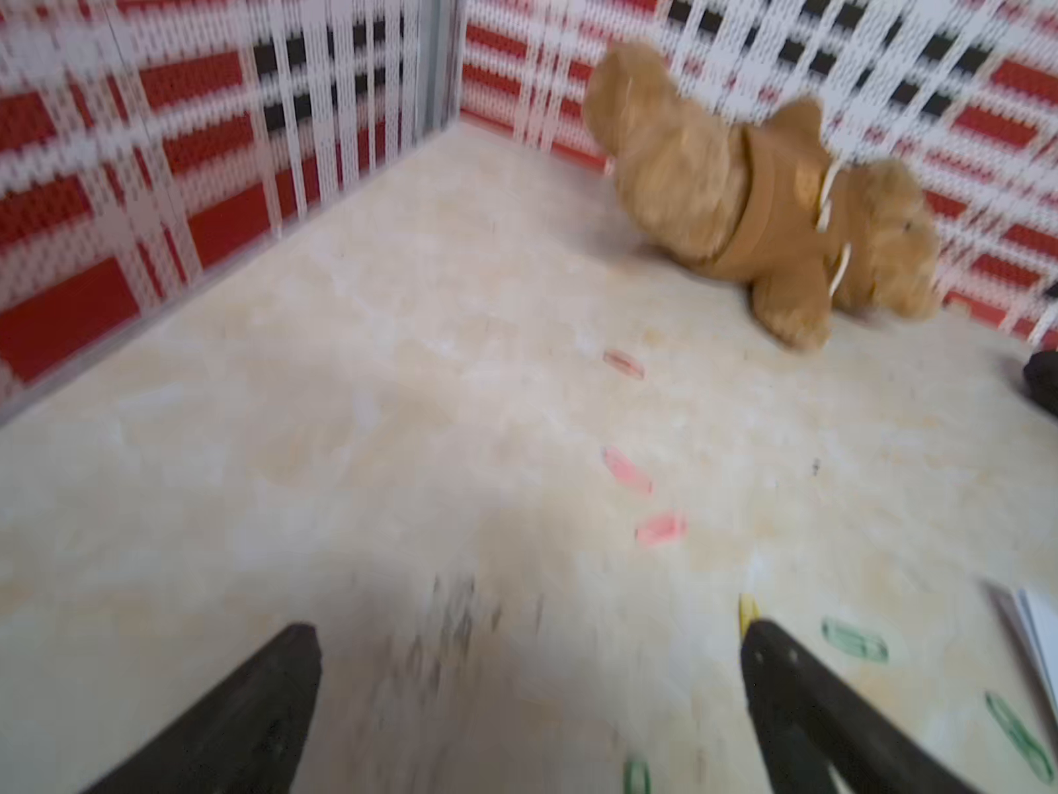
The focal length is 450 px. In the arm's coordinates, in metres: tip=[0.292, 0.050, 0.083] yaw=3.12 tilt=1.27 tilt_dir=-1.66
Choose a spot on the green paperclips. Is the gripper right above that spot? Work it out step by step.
Green paperclips: at (854, 639)
Going straight down, the gripper lands at: (477, 726)
Gap right in the picture ≈ 0.164 m
Gap up in the picture ≈ 0.037 m
Picture right, in the arm's axes = (cos(yaw), sin(yaw)) = (cos(3.12), sin(3.12)) = (-1.000, 0.022)
Picture up, in the arm's axes = (-sin(yaw), cos(yaw)) = (-0.022, -1.000)
Move = gap right * picture right + gap up * picture up = 0.164 * (-1.000, 0.022) + 0.037 * (-0.022, -1.000) = (-0.165, -0.033) m
New position = tip + move = (0.292, 0.050) + (-0.165, -0.033) = (0.127, 0.017) m
Length of the move = sqrt((-0.165)^2 + (-0.033)^2) = 0.168 m
Lined up (within 0.02 m)? 0.168 >= 0.02, so no
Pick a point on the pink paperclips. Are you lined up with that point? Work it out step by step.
Pink paperclips: at (625, 471)
Going straight down, the gripper lands at: (477, 726)
Gap right in the picture ≈ 0.067 m
Gap up in the picture ≈ 0.104 m
Picture right, in the arm's axes = (cos(yaw), sin(yaw)) = (cos(3.12), sin(3.12)) = (-1.000, 0.022)
Picture up, in the arm's axes = (-sin(yaw), cos(yaw)) = (-0.022, -1.000)
Move = gap right * picture right + gap up * picture up = 0.067 * (-1.000, 0.022) + 0.104 * (-0.022, -1.000) = (-0.069, -0.103) m
New position = tip + move = (0.292, 0.050) + (-0.069, -0.103) = (0.223, -0.053) m
Length of the move = sqrt((-0.069)^2 + (-0.103)^2) = 0.124 m
Lined up (within 0.02 m)? 0.124 >= 0.02, so no
